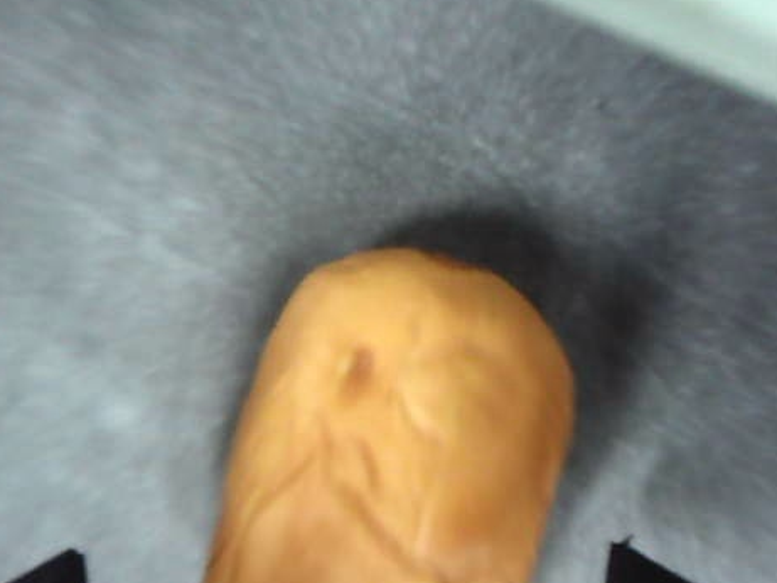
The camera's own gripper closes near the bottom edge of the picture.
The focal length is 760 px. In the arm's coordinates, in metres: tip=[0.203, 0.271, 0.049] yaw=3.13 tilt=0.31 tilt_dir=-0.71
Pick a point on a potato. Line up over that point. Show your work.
Potato: pixel (381, 545)
Where the gripper would land: (350, 572)
Offset right in the picture ~ 0.010 m
Offset up in the picture ~ 0.014 m
Picture right, in the arm's axes = (cos(yaw), sin(yaw)) = (cos(3.13), sin(3.13)) = (-1.000, 0.012)
Picture up, in the arm's axes = (-sin(yaw), cos(yaw)) = (-0.012, -1.000)
Move = offset right * picture right + offset up * picture up = 0.010 * (-1.000, 0.012) + 0.014 * (-0.012, -1.000) = (-0.010, -0.014) m
Goal = tip + move = (0.203, 0.271) + (-0.010, -0.014) = (0.193, 0.257) m
Distance to move = sqrt((-0.010)**2 + (-0.014)**2) = 0.017 m
Lined up to begin with (within 0.02 m)? 0.017 < 0.02, so yes
